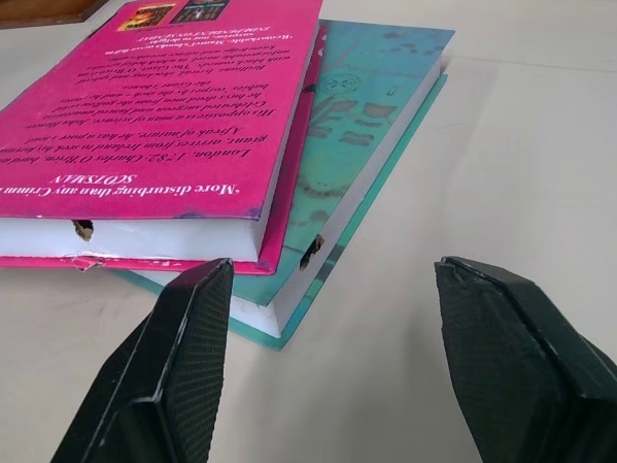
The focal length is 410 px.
1. How far into the scene is the spot at (302,48), counting from the camera? No need to be exact. Say it as you would aloud.
Two hundred three millimetres.
2. i need the depth for the spot at (131,223)
No need to be exact. Say it as you would aloud.
One hundred thirty-three millimetres.
3. Need depth of the spot at (328,449) from the camera. No need to be exact. Say it as you would aloud.
One hundred twenty-six millimetres.
4. What's the distance to the spot at (559,343) from the camera position? No need to be exact. Say it as you would aloud.
Sixty-three millimetres.
5. How far is the spot at (434,161) from me, looking through this camera? No need to be exact. Say it as you would aloud.
Two hundred seventeen millimetres.
6. Who's farther from the camera here, the spot at (23,368) or the spot at (299,47)?
The spot at (299,47).
7. Can you measure the spot at (131,223) to the spot at (302,48)? No need to be exact. Say it as you would aloud.
One hundred twenty-seven millimetres.
